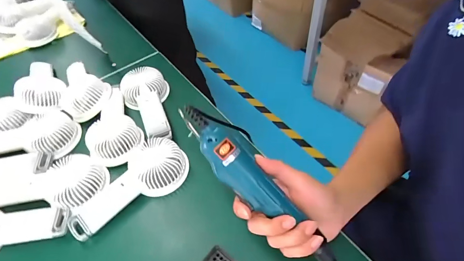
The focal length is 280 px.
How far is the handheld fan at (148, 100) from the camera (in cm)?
51.8
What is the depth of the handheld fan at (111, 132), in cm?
49.7
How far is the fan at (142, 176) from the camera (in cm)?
41.8
